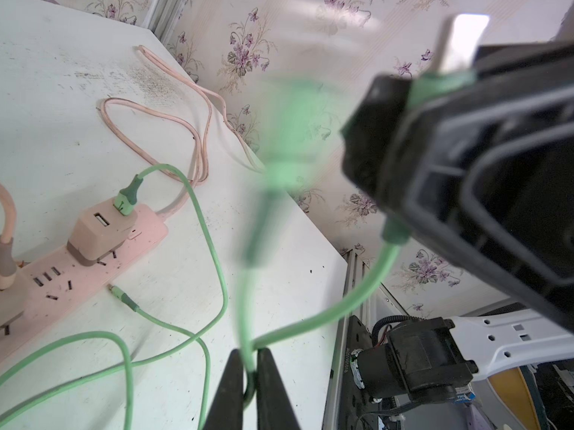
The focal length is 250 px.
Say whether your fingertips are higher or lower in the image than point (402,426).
Higher
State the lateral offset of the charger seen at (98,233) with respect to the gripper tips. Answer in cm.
11.4 centimeters to the left
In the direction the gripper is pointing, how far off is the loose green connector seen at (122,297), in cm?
11.9 centimeters
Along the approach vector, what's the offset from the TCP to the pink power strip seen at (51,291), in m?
0.081 meters
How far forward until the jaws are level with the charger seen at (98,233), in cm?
10.0 centimeters
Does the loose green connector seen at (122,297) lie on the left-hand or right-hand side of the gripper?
Left
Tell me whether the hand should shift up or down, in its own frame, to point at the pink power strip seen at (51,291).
Down
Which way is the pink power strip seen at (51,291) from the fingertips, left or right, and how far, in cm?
14.8 centimeters to the left
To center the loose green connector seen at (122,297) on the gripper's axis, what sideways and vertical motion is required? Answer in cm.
12.2 centimeters to the left, 8.3 centimeters down
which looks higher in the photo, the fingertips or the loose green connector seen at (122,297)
The loose green connector seen at (122,297)
